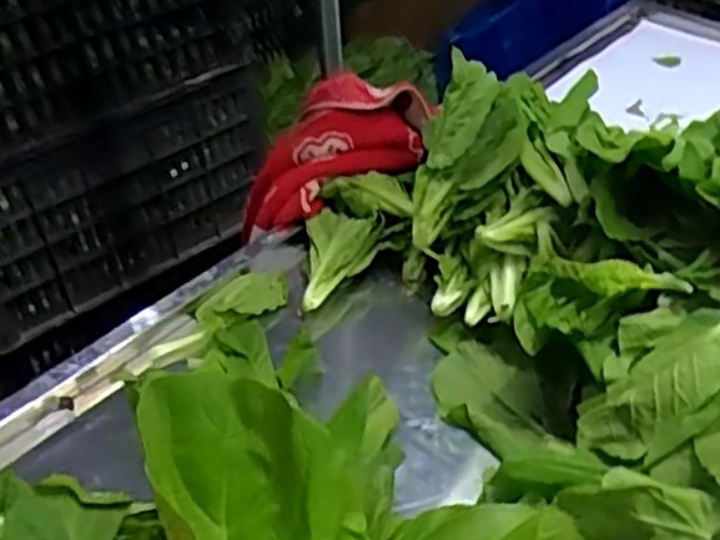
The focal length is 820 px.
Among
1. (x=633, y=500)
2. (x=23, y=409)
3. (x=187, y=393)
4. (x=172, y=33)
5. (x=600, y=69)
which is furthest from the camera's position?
(x=172, y=33)

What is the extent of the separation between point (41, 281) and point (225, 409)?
99.2 cm

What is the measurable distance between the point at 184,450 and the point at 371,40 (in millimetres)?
1687

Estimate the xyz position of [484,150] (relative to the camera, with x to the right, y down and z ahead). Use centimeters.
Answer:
(9.5, -9.2, 62.0)

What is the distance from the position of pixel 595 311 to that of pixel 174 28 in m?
0.820

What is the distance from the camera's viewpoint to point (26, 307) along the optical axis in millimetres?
1184

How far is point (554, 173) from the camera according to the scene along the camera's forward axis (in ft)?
2.016

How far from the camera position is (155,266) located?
129.4 centimetres

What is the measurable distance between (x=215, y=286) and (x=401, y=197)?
0.170m

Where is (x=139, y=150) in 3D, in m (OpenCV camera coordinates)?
(-0.307, -0.166, 1.138)

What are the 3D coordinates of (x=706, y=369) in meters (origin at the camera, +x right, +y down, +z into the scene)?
(0.177, 0.051, 0.412)

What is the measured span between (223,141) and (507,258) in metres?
0.775

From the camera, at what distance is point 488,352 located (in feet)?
2.026

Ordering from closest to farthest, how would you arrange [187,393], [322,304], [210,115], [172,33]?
[187,393]
[322,304]
[172,33]
[210,115]

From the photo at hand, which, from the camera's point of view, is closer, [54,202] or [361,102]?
[361,102]

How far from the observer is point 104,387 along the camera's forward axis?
0.615m

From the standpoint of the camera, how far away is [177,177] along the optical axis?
1212mm

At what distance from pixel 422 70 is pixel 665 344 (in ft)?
4.372

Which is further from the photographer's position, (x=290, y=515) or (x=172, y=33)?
(x=172, y=33)

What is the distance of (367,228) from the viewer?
68.1 cm

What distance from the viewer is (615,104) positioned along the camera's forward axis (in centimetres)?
88.9

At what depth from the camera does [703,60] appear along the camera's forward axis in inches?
38.17

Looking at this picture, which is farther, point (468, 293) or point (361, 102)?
point (361, 102)
